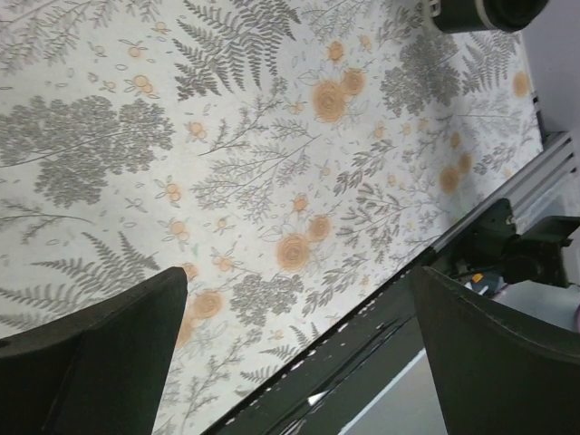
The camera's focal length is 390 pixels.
Tell me the distance between the spot at (421, 195) and the spot at (567, 334). Measure in cm. Roughly is fine. Return JSON.
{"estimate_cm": 46}

Find out if the spot at (396, 24) is farther than 89 cm from the camera
Return JSON.
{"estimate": false}

Estimate the distance from the camera to the spot at (421, 195). Measure in cm. Roughly is fine. Return JSON.
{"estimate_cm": 52}

What's the camera depth reading for the spot at (56, 72), in cm? Roughly is fine. Return JSON.
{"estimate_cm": 31}

The spot at (329, 387) — depth, in cm? Roughly is fine. Return JSON.
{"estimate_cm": 47}

